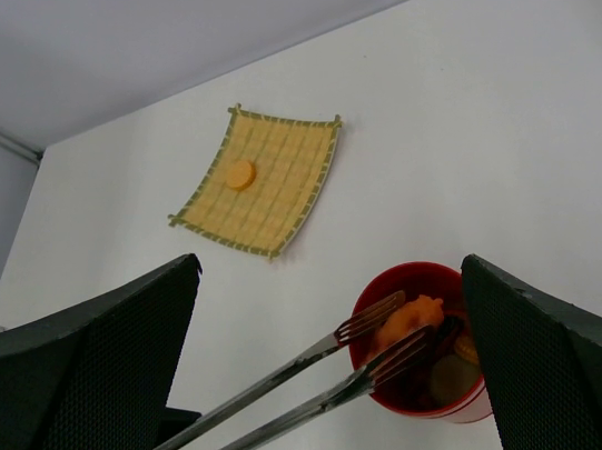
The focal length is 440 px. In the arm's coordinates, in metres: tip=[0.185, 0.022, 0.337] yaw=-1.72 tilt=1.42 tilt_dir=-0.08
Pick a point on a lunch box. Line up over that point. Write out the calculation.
Lunch box: pixel (391, 405)
Going straight down, the gripper lands at: (466, 378)
Offset right in the picture ~ -0.039 m
Offset up in the picture ~ -0.028 m
Picture right, in the arm's axes = (cos(yaw), sin(yaw)) = (cos(-1.72), sin(-1.72)) = (-0.149, -0.989)
Picture up, in the arm's axes = (-sin(yaw), cos(yaw)) = (0.989, -0.149)
Move = offset right * picture right + offset up * picture up = -0.039 * (-0.149, -0.989) + (-0.028) * (0.989, -0.149) = (-0.022, 0.043) m
Target = tip + move = (0.185, 0.022) + (-0.022, 0.043) = (0.163, 0.065) m
Length of the move = sqrt((-0.022)**2 + 0.043**2) = 0.048 m
Lined up before moving (within 0.02 m)? 0.048 >= 0.02, so no
